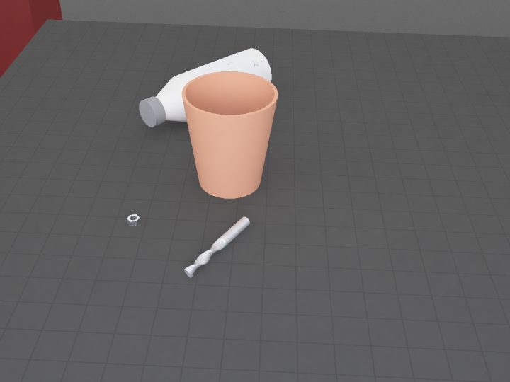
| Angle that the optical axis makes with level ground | 37° |
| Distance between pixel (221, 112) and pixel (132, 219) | 13.7 centimeters |
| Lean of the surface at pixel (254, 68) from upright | 39° |
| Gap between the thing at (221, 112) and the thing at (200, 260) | 3.6 centimeters |
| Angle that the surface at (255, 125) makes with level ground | 82° |
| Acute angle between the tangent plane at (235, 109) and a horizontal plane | 82° |
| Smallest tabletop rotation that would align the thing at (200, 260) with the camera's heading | 33° |
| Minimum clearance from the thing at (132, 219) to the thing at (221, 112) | 7.2 centimeters |
